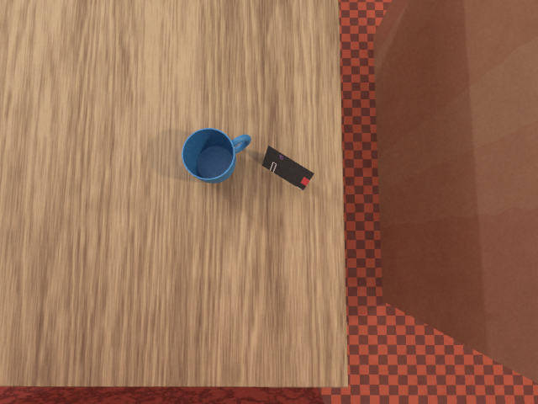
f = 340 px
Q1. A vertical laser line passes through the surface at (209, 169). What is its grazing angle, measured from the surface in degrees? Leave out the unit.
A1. 90

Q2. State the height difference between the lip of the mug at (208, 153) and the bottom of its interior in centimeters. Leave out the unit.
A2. 6.4

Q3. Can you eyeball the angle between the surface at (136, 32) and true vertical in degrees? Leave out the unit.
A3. 90

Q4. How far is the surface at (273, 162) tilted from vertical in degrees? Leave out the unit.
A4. 18

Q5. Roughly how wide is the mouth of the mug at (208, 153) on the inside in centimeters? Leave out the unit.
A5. 7.2

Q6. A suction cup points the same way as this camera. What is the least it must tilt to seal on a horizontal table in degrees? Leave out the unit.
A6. 7

